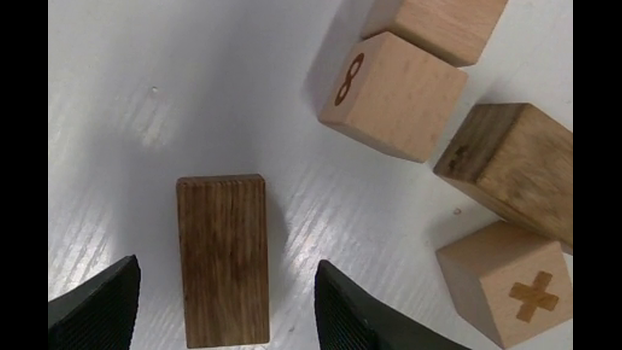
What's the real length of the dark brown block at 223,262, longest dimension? 2.4 in.
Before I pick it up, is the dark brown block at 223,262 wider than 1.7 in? No.
